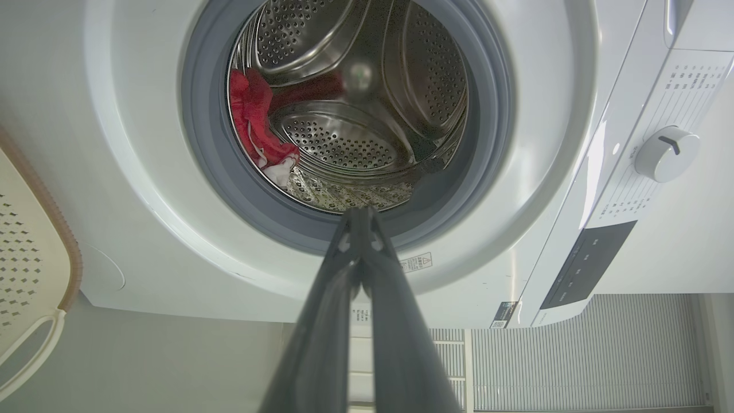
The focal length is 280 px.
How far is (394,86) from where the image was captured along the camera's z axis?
628 mm

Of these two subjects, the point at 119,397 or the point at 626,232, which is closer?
the point at 626,232

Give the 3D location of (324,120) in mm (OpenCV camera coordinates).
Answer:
(-99, -191, 690)

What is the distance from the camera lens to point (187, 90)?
11.15 inches

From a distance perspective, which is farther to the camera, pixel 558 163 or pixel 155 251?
pixel 155 251

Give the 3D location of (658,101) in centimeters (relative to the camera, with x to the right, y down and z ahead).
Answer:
(28.3, -9.5, 25.9)

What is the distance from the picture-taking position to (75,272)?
334mm

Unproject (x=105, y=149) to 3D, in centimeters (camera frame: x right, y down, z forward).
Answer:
(-28.4, -5.4, 30.0)

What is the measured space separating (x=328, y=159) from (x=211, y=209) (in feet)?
1.370

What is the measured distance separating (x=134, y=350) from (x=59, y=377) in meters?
0.160

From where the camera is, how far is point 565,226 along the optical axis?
1.104 ft

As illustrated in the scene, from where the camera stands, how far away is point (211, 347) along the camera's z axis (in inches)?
34.27

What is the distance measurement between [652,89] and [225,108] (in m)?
0.467

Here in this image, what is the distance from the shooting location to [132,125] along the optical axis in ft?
0.993

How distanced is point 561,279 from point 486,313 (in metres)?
0.115

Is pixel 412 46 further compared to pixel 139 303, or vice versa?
pixel 412 46

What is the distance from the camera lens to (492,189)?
33.0cm

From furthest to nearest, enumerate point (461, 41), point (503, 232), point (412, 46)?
point (412, 46) → point (503, 232) → point (461, 41)

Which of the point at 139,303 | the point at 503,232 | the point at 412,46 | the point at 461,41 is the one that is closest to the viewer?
the point at 461,41

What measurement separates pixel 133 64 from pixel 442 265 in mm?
424

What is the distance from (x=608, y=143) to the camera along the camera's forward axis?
0.281 m

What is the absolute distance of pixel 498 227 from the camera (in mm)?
353

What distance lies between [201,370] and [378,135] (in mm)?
848
